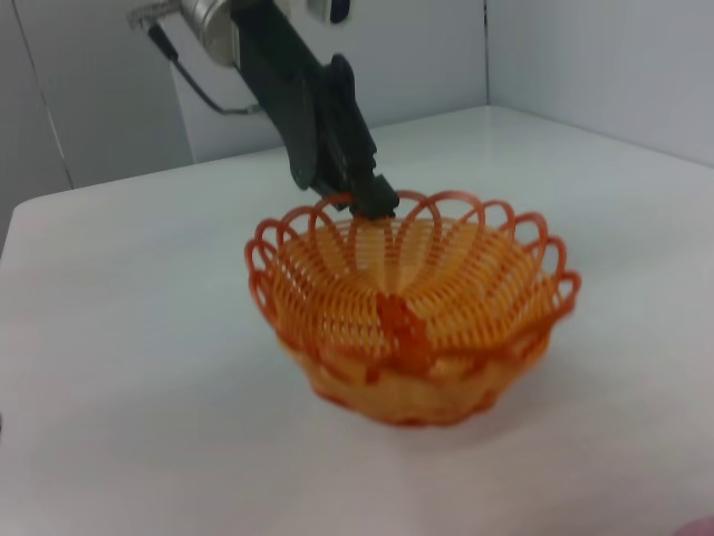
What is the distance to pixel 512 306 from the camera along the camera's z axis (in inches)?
13.51

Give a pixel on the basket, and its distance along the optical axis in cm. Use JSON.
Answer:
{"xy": [413, 313], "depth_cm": 36.6}

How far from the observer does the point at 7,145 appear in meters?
1.034

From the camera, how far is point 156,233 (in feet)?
1.980

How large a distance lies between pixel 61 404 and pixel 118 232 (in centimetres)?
27.5

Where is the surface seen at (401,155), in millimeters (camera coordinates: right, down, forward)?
(40, -125, 739)

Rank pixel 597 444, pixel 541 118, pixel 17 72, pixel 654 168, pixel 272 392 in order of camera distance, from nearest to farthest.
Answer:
pixel 597 444
pixel 272 392
pixel 654 168
pixel 541 118
pixel 17 72

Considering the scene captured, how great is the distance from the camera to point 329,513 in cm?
27.7

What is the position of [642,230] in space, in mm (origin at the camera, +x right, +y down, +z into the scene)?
(199, -28, 488)

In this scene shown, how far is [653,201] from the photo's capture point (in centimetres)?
53.4

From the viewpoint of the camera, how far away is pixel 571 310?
0.392m

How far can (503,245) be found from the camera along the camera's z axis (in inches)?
14.47

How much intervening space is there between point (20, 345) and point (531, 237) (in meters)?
0.357

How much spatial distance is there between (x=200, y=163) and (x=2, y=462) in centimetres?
54.9

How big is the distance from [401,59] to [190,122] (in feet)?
0.886

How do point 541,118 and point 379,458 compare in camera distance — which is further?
point 541,118

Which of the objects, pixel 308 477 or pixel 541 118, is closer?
pixel 308 477

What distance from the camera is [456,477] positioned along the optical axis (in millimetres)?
286
